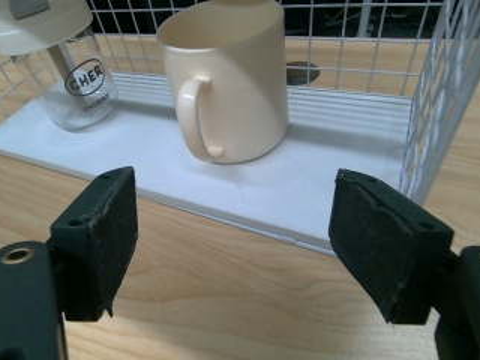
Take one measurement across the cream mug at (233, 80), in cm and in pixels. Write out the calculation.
Real size ≈ 7.8 cm
Edge pixels: (169, 84), (286, 78)
Size in the image = √((286 − 169)² + (84 − 78)²) = 117 px
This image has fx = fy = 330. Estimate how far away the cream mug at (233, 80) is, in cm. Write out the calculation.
Depth = focal length × real size ÷ size in the image = 330 × 7.8 ÷ 117 = 22.0 cm
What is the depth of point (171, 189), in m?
0.240
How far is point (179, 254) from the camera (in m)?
0.219
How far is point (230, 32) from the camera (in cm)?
22.5
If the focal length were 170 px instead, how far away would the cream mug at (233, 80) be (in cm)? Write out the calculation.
Depth = focal length × real size ÷ size in the image = 170 × 7.8 ÷ 117 = 11.3 cm
